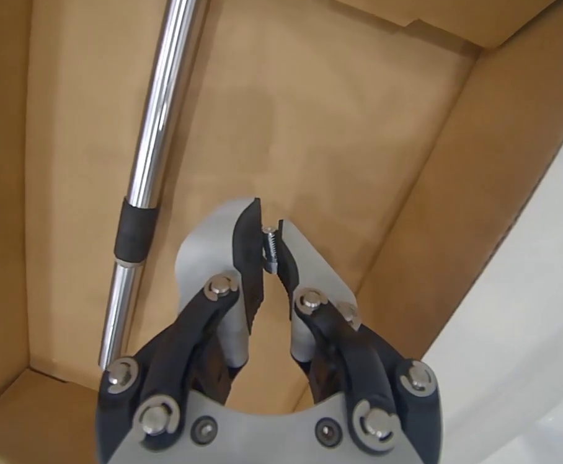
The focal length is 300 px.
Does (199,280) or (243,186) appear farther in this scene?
(243,186)

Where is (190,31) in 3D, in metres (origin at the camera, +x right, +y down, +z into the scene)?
(-0.039, -0.087, 0.121)

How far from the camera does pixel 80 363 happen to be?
196 mm

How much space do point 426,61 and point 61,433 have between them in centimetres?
29.1

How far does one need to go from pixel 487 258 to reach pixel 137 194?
14.8 centimetres

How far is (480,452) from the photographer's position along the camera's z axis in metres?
0.227

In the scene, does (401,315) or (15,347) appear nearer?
(401,315)

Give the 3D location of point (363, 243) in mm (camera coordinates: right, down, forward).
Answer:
(43, 6, 164)

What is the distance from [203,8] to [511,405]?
0.983ft

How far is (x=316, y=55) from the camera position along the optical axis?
131 mm

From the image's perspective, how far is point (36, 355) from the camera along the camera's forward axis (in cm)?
19.3

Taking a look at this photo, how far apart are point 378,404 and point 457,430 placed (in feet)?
0.698

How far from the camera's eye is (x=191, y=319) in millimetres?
84

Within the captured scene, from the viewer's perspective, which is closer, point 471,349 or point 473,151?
point 473,151

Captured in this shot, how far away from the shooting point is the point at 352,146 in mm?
146

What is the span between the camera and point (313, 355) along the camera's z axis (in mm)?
90

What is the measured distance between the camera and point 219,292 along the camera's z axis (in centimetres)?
9.2

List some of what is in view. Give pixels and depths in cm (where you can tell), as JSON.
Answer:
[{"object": "small threaded screw", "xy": [271, 251], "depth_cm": 12.8}, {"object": "black band", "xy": [137, 233]}]
